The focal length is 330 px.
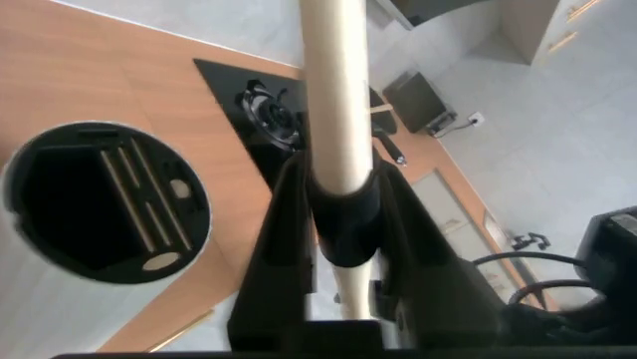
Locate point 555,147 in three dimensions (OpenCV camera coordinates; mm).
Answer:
(1248, -190, 1675)

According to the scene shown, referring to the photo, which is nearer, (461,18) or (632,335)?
(632,335)

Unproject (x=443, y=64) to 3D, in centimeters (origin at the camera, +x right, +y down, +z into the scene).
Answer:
(70.1, -65.8, 178.7)

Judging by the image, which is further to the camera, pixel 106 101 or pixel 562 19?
pixel 562 19

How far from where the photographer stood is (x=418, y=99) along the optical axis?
5.489ft

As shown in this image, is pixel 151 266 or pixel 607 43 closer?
pixel 151 266

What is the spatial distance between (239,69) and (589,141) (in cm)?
174.5

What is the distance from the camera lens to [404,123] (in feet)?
5.588

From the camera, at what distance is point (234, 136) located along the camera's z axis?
2.226ft

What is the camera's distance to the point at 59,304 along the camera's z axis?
20.1cm

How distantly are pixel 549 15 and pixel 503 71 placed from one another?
740 millimetres

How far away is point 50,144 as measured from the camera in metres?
0.205

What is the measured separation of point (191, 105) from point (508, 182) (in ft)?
5.791

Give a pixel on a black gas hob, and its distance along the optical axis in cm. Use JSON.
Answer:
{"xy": [230, 80], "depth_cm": 78.3}

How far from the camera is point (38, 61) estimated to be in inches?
17.52

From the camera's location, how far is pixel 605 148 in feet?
5.183

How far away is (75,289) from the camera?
7.52 inches

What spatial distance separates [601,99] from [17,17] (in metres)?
2.129
